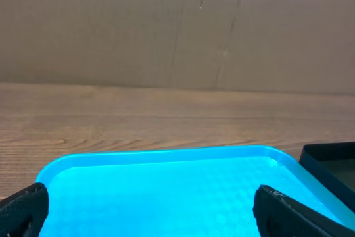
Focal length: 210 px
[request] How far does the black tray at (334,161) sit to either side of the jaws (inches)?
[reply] right by 13.3 inches
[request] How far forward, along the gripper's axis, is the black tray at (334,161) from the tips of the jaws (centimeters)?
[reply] 24.5 centimeters
